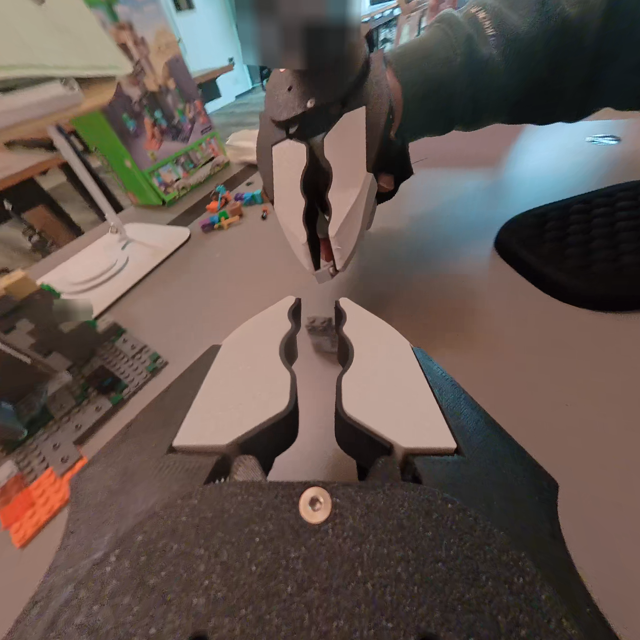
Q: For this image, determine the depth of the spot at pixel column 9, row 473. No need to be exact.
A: around 7 in
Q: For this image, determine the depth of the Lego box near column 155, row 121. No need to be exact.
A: around 17 in
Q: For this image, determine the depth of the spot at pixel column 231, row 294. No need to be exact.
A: around 11 in
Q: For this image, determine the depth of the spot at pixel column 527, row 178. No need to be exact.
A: around 13 in
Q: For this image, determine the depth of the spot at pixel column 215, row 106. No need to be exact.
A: around 188 in
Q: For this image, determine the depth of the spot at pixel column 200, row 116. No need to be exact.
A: around 20 in
